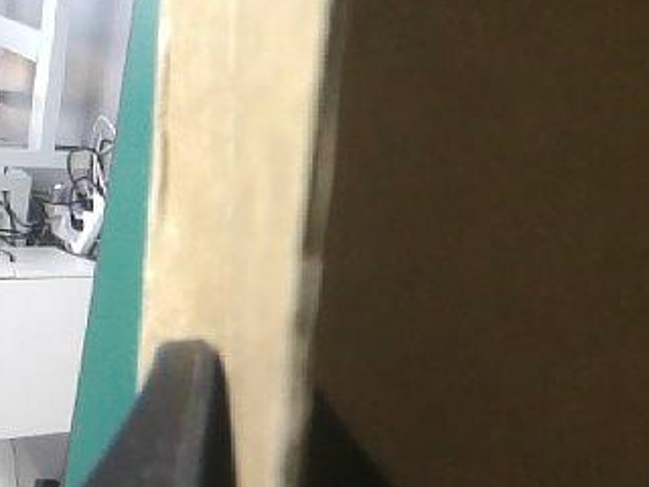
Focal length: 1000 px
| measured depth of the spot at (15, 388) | 2.39 metres. |
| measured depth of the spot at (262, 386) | 0.10 metres. |
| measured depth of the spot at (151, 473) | 0.09 metres. |
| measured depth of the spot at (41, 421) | 2.45 metres. |
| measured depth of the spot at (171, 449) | 0.09 metres. |
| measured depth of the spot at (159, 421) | 0.10 metres. |
